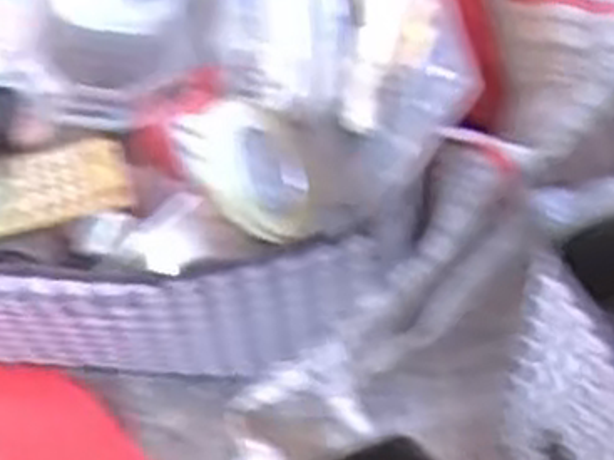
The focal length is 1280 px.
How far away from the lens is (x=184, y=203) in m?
0.73

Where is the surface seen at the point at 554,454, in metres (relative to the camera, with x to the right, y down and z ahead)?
(0.140, 0.127, 0.716)

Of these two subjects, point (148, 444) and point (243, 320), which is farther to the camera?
point (148, 444)

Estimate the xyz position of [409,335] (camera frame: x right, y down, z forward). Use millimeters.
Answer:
(63, 65, 785)

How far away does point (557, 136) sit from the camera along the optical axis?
0.81 metres

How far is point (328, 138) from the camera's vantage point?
0.80 metres

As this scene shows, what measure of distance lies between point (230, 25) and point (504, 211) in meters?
0.21

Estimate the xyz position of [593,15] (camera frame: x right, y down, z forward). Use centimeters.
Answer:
(19.4, -14.6, 86.0)

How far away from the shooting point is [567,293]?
2.265ft

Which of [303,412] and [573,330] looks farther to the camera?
[303,412]

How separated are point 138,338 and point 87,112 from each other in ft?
0.48

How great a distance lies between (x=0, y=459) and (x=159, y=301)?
0.618ft

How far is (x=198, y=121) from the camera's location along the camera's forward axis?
2.495ft

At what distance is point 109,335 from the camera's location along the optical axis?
2.648ft

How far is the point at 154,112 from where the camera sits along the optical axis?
0.77 metres

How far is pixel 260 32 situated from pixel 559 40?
0.674 feet

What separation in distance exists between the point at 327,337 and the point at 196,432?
0.13 m

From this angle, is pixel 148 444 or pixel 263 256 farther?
pixel 148 444

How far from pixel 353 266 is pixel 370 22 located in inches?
6.73

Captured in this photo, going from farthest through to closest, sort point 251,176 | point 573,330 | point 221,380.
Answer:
point 221,380 → point 251,176 → point 573,330

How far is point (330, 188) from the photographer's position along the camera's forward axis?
0.80 metres

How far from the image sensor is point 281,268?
73.2 centimetres

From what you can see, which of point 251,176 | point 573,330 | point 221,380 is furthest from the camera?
point 221,380
